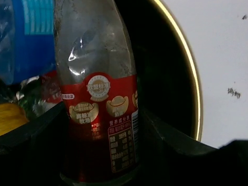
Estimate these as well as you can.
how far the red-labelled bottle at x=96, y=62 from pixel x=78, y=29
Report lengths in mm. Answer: Roughly 19 millimeters.
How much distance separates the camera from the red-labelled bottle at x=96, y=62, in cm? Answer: Its depth is about 9.5 centimeters.
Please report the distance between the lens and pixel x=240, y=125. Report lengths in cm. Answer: Looks like 43.2 centimeters.
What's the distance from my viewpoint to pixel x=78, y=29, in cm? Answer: Roughly 9.8 centimeters from the viewpoint.
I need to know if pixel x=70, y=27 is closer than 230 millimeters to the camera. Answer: Yes
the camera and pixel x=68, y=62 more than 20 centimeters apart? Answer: No
